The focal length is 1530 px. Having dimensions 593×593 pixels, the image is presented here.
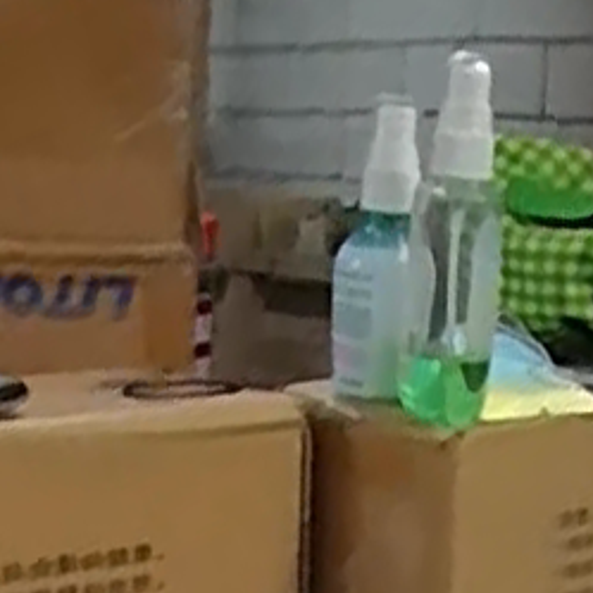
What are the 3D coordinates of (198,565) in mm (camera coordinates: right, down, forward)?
(-37, 101, 574)

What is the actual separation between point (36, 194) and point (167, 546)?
289mm

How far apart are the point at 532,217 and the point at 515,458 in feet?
0.50

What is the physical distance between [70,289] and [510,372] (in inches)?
9.43

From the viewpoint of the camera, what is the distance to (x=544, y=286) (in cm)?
68.2

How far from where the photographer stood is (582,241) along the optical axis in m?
0.68

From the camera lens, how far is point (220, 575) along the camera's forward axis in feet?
1.90

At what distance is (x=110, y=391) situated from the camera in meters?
0.63

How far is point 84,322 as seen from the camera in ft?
2.56

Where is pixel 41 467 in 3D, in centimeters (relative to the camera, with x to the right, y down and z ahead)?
(-8.9, 6.0, 54.0)

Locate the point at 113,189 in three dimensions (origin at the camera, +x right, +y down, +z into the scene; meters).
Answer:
(-0.093, -0.054, 0.798)

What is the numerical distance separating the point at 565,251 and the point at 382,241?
0.337ft

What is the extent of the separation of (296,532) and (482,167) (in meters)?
0.16

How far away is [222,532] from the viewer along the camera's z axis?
0.58 meters

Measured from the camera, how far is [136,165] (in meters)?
0.80

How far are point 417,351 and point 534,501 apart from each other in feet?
0.25

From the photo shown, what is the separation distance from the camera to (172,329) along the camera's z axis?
0.80 meters

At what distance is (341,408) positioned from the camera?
2.046 feet
